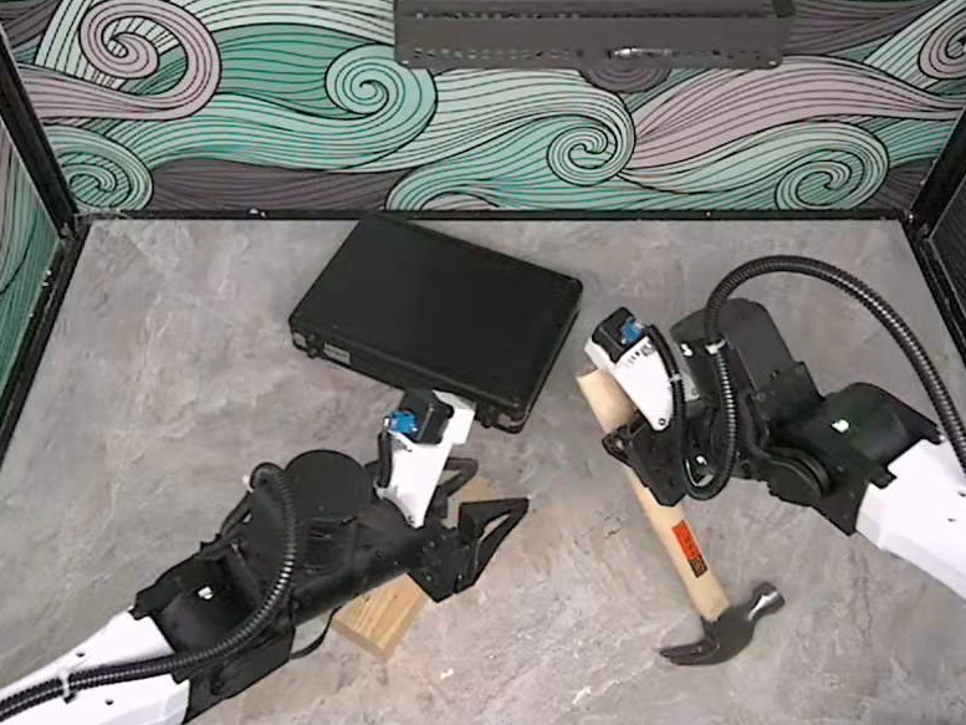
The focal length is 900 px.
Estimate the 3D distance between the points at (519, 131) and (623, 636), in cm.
63.1
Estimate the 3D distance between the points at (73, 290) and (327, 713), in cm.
62.7
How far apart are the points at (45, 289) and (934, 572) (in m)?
1.096
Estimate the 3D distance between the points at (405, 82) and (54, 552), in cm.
66.6
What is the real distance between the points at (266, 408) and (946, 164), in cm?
93.1
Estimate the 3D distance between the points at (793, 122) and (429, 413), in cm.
78.5
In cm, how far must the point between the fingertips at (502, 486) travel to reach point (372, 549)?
14.1
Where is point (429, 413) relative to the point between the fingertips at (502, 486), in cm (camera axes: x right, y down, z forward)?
-5.6, -7.4, -10.9
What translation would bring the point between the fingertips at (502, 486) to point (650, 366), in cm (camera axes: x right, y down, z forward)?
11.2, -9.9, -3.0
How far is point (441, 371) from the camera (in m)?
1.000
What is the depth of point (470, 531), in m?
0.643
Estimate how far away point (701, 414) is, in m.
0.666
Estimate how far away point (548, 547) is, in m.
0.929
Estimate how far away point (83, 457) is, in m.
1.004
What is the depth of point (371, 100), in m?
1.149
